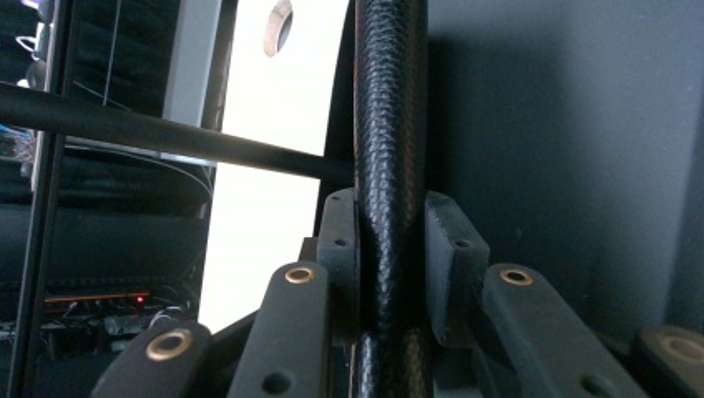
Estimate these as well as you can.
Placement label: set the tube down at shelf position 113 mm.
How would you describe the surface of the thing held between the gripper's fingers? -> Black, shiny and woven-looking
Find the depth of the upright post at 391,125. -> Approximately 96 millimetres.
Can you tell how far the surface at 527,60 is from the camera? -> Approximately 149 millimetres.
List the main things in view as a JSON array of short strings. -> ["black gripper fingers", "black textured tube", "bright white panel with a hole", "thin black rod", "cables", "small red light", "dark grey surface"]
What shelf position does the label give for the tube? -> The label gives a shelf position of 113 mm.
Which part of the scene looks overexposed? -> The bright white panel
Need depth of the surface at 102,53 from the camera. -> Approximately 1377 millimetres.
